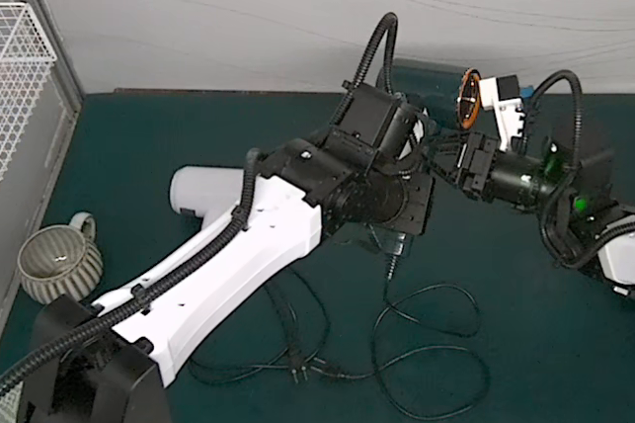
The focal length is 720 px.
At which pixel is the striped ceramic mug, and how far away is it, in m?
(56, 264), 1.019 m
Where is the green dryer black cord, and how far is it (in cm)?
(375, 345), 94.6 cm
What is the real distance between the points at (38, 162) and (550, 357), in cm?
85.1
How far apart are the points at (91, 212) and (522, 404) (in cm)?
64.9
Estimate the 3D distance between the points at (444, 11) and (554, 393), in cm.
59.8
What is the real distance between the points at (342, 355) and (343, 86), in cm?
41.8
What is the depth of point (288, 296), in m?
1.002
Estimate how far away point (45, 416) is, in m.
0.482
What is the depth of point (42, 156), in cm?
118.2
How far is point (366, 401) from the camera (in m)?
0.908
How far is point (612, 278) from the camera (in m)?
0.714
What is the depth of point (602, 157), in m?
0.721
